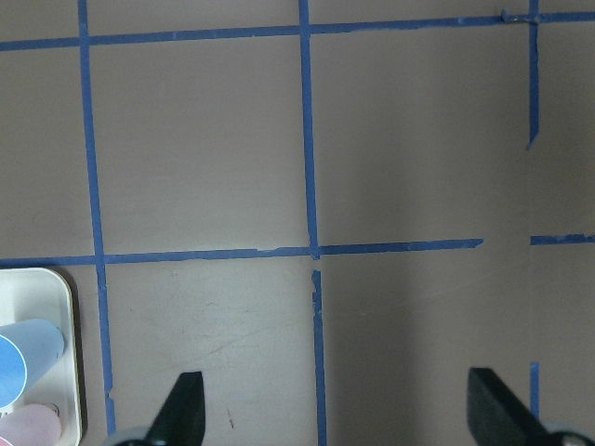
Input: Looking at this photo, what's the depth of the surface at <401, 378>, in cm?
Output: 48.5 centimeters
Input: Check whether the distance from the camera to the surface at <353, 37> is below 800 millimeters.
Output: Yep
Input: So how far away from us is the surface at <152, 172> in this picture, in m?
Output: 0.475 meters
